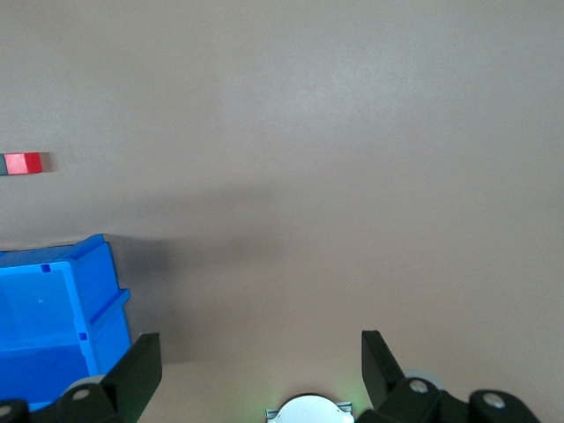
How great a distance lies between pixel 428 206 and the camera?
625 millimetres

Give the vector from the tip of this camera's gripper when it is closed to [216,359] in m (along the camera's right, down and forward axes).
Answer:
(-0.130, 0.246, 0.541)

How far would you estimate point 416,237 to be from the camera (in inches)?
25.17

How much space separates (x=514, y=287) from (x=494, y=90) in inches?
14.85

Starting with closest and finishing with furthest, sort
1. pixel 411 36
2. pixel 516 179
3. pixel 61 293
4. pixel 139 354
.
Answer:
pixel 139 354, pixel 411 36, pixel 516 179, pixel 61 293

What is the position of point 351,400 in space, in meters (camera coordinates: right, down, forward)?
(0.144, 0.403, 0.727)

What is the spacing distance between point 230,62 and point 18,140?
0.403 m

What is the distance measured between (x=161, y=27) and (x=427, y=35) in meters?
0.438

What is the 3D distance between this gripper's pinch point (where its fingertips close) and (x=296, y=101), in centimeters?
48.9

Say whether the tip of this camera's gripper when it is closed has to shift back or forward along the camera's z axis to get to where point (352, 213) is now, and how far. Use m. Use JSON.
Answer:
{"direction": "forward", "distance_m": 0.465}

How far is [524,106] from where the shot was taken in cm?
58.2

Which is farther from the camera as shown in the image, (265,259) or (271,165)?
(265,259)

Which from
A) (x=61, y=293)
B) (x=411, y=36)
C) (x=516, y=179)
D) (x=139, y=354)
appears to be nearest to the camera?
(x=139, y=354)

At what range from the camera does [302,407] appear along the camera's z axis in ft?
2.269

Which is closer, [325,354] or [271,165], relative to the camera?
[271,165]

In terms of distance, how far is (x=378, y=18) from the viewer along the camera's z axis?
551 millimetres

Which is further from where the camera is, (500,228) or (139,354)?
(500,228)

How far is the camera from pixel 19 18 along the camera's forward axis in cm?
55.6

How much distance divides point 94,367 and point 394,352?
0.553 meters

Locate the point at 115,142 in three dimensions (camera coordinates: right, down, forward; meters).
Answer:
(-0.298, -0.125, 0.601)

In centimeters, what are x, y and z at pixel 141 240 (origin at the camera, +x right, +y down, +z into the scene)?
(-27.0, 5.2, 64.4)

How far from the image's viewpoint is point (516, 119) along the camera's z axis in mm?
587

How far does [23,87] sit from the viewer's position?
580 mm

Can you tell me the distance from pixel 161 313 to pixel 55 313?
0.212 meters

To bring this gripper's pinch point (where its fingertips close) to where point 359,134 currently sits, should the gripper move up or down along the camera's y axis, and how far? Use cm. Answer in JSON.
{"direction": "up", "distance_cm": 19.7}

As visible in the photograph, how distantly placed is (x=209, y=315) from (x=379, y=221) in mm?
380

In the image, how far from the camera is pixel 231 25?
1.822 feet
